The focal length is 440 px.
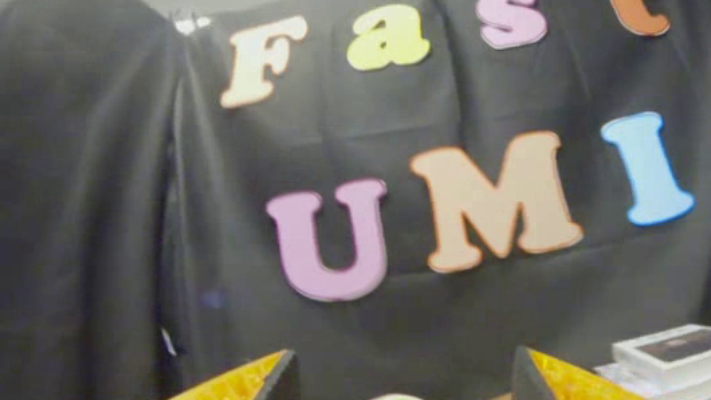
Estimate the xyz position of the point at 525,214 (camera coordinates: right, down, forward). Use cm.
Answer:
(40.0, 4.0, 98.6)

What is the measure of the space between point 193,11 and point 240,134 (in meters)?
0.78

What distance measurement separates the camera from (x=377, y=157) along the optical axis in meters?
1.11

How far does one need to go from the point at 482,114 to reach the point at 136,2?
3.759 ft

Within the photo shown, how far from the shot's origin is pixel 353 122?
1.16 meters

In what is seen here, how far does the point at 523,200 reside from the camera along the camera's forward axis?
99.3 cm

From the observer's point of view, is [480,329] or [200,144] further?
[200,144]

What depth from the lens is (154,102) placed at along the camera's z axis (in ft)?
4.07

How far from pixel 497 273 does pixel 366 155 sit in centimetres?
47.0

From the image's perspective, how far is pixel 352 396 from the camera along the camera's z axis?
1.01 meters

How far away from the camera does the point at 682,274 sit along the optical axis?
80.9 centimetres

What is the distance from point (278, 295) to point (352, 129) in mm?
535

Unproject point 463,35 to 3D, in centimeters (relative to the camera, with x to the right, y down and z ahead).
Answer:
(29.3, -53.3, 113.3)

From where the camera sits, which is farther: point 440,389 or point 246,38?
point 246,38

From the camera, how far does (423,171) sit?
1075mm

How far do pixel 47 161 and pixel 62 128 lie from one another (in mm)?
109

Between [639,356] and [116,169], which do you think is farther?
[116,169]

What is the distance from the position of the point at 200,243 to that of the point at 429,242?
0.63m

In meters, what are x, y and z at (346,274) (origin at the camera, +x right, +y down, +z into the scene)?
(-0.025, 0.211, 1.078)

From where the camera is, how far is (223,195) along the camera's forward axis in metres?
1.18

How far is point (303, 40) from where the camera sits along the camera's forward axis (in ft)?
4.17

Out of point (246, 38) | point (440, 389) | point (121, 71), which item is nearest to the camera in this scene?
point (440, 389)

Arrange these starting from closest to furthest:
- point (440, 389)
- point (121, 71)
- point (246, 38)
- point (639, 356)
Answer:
point (639, 356) < point (440, 389) < point (121, 71) < point (246, 38)
